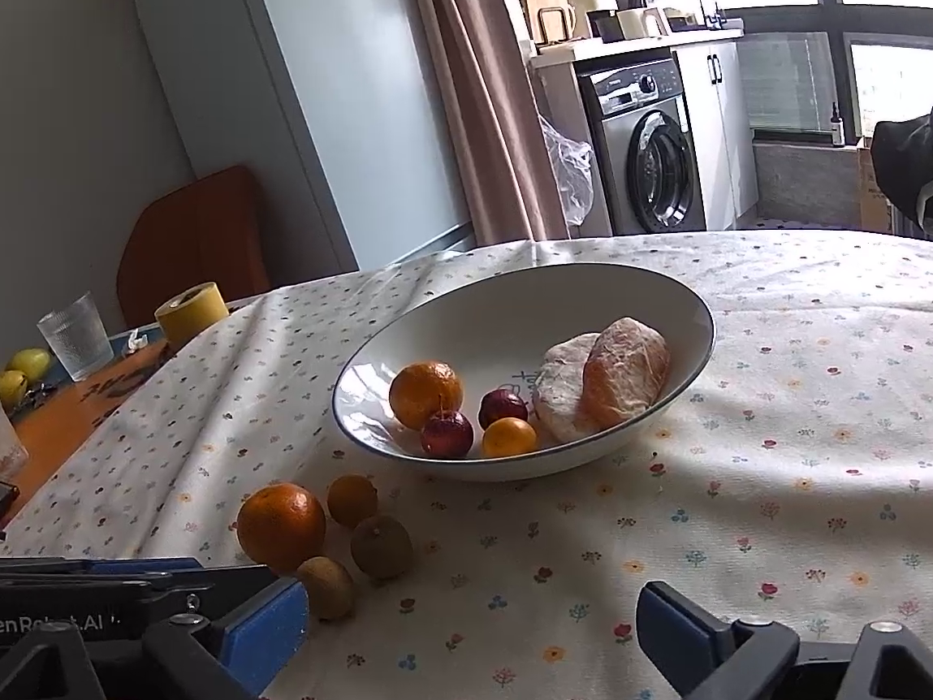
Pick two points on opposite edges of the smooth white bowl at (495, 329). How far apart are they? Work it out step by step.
Actual size ≈ 19.7 cm
Opposite edges: (334, 415), (713, 332)
Size in pixels = √((713 - 334)² + (415 - 332)²) = 388 px
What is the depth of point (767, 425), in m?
0.267
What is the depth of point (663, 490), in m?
0.253
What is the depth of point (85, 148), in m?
1.086
